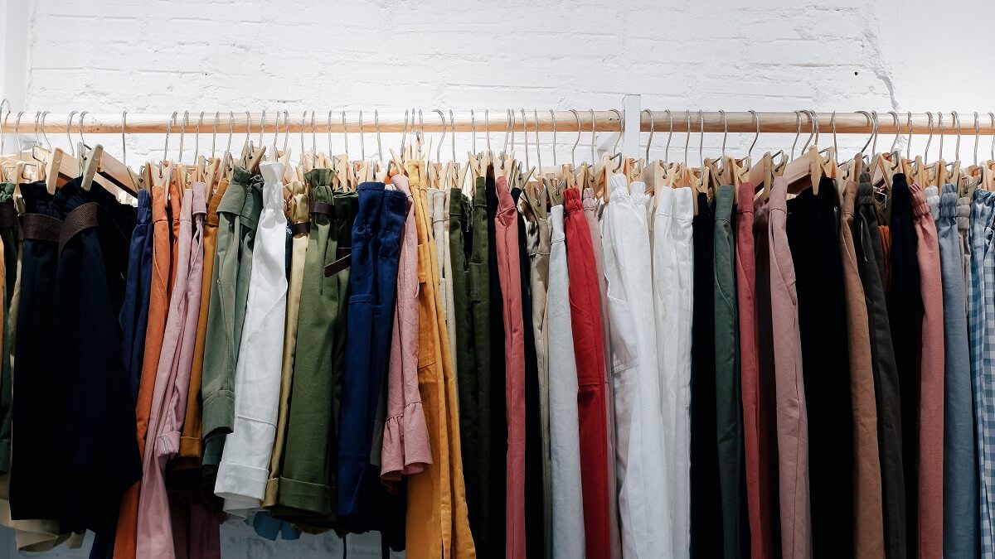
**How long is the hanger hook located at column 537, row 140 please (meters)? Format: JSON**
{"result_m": 0.13}

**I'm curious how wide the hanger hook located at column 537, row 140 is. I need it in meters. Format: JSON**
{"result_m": 0.04}

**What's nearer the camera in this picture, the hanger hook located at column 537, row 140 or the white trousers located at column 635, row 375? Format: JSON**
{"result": "white trousers"}

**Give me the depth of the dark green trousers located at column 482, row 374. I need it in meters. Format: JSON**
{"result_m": 1.48}

